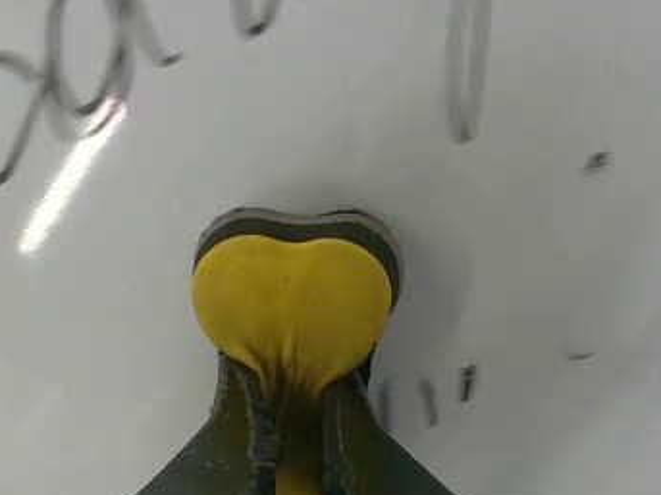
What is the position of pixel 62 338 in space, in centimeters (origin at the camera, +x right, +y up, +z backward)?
(-5.5, -1.9, -15.2)

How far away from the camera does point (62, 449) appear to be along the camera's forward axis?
16.0 cm

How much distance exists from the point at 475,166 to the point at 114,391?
88mm

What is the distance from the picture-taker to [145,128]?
138 mm

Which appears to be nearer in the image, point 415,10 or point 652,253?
point 415,10

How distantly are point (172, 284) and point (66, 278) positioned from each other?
0.068ft

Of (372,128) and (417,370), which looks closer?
(372,128)

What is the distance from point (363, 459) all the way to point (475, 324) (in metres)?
0.08

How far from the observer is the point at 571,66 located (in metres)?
0.15

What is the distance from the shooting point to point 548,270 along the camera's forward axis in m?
0.17

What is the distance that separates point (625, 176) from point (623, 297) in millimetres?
28

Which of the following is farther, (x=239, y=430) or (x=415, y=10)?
(x=415, y=10)

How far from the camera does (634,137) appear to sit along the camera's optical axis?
6.14 inches

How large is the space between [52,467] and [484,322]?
0.329ft

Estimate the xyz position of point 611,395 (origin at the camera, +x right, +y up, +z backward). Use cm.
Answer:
(6.6, -3.5, -17.6)

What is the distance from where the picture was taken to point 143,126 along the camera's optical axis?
0.452ft

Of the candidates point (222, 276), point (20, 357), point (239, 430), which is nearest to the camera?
point (239, 430)

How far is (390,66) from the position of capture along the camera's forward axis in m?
0.14

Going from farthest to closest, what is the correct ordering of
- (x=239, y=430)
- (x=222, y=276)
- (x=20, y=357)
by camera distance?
(x=20, y=357) → (x=222, y=276) → (x=239, y=430)

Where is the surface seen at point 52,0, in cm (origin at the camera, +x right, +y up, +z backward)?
(-4.7, 4.1, -12.7)

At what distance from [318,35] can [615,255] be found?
81 millimetres

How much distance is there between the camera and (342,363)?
0.421ft

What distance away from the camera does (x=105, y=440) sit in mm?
160
